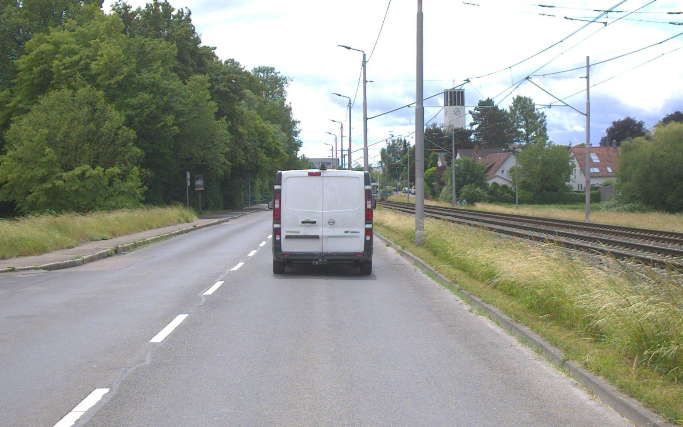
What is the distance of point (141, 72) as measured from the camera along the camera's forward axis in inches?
3138

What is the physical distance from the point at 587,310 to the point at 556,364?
179cm

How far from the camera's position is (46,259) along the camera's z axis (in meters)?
28.7

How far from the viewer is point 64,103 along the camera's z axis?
7405cm

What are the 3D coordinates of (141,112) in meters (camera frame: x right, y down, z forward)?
(-12.37, -6.18, 78.08)

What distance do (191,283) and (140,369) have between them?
10531 mm

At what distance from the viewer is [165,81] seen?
79.7 meters

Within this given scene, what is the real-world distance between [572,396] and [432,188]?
73.1ft

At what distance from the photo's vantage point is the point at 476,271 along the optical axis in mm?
23247

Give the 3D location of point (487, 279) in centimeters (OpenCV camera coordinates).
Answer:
(247, 110, 2134)

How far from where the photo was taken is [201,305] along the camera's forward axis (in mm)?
17011

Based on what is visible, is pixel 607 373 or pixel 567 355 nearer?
pixel 607 373

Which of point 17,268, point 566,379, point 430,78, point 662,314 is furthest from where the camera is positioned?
point 430,78

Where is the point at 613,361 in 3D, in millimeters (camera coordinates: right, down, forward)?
(2321, 1256, 10815)

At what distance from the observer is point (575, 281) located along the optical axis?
12.7 meters

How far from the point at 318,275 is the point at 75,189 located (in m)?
50.6

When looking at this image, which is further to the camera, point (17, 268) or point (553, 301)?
point (17, 268)

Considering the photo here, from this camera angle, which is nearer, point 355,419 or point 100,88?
point 355,419

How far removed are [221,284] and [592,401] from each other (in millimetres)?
11944

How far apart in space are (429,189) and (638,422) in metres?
23.5

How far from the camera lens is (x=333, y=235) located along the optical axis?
2217 cm

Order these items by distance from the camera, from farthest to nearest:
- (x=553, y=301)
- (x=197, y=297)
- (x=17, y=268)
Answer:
(x=17, y=268) → (x=197, y=297) → (x=553, y=301)

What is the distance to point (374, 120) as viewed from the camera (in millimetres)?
65250
